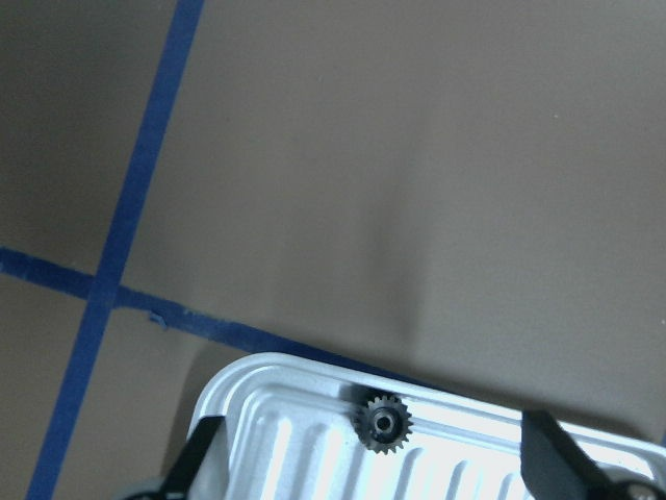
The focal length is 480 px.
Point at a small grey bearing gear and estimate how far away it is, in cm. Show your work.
Pixel: (382, 422)
Opposite edges: (360, 438), (407, 411)
Size in pixels = √((407 - 360)² + (438 - 411)²) = 54 px
Physical size ≈ 2.1 cm
Distance from the camera = focal length · physical size / size in pixels = 480 · 2.1 / 54 = 18.7 cm
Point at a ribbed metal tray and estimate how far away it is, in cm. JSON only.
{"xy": [292, 447], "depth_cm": 19.2}
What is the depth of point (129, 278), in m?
0.190
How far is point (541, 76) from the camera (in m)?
0.192
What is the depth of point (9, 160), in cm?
18.8
